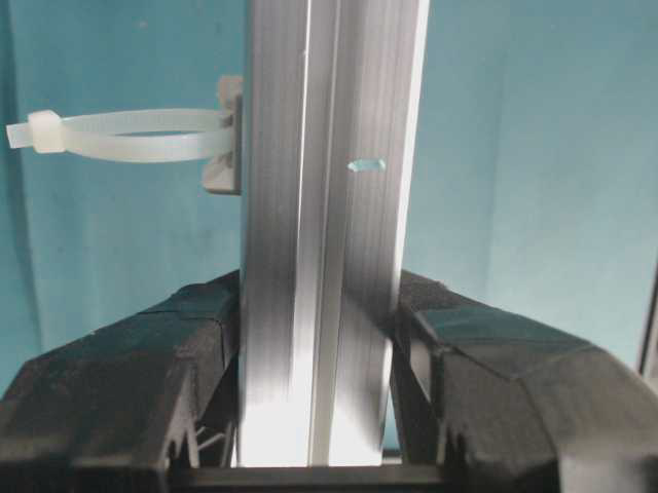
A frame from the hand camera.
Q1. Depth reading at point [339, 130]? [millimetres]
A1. 118

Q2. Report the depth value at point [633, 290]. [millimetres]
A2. 483

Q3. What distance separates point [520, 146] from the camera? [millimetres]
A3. 451

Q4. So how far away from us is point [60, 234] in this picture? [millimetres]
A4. 443

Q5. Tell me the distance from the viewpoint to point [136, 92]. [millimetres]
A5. 429

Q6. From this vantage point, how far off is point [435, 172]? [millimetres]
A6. 455

